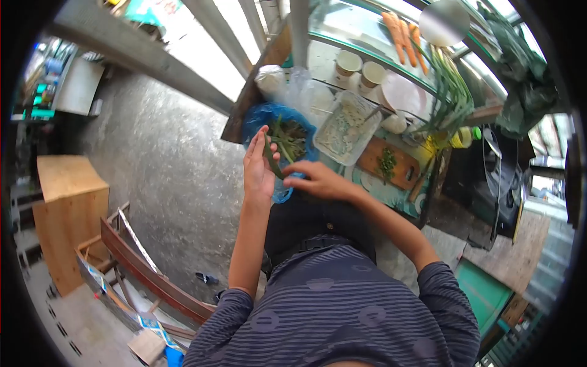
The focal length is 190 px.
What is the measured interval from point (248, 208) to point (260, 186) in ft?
0.144

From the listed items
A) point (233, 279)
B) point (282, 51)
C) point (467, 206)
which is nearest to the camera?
point (233, 279)

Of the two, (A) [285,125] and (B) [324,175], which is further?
(A) [285,125]

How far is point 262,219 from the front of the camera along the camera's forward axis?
326mm

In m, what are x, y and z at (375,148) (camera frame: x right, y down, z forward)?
(0.263, -0.103, 0.562)

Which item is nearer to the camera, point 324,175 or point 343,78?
point 324,175

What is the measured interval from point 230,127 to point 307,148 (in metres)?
0.212

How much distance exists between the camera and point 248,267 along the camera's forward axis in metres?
0.327

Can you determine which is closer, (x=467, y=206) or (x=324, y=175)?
(x=324, y=175)

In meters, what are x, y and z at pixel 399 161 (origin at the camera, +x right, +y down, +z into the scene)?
(0.360, -0.067, 0.567)

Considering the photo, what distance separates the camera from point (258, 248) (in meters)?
0.334

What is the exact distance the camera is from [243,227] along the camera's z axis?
12.62 inches

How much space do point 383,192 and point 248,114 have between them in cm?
49.1

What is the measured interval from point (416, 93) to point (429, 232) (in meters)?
1.560

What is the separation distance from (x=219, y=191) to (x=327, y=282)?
140.0cm

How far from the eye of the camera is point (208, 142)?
139.8 centimetres

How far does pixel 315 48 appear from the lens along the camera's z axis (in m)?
0.520

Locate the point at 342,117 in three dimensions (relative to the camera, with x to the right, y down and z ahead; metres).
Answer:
(0.158, -0.206, 0.570)

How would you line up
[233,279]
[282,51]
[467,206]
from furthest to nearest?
[467,206]
[282,51]
[233,279]

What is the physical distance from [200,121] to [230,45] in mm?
1295

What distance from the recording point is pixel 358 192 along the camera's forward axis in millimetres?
314

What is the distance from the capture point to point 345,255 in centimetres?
31.4

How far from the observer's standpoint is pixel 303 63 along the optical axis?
17.39 inches
